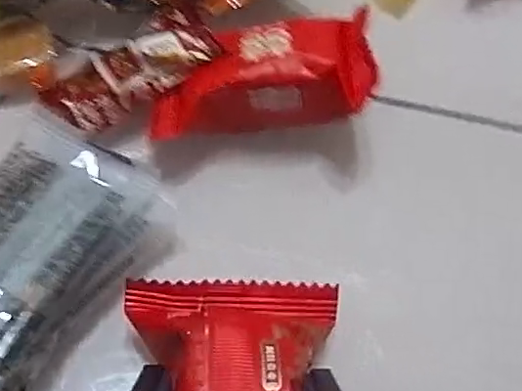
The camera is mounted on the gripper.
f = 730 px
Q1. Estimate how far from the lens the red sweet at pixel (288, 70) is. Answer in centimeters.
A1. around 19.5 centimeters

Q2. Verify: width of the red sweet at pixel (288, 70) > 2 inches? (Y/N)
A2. N

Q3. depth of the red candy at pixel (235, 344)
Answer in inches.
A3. around 5.9 inches

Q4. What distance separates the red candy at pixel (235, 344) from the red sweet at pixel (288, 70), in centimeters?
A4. around 8.0 centimeters

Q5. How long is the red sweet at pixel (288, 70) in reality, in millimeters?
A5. around 59 millimeters

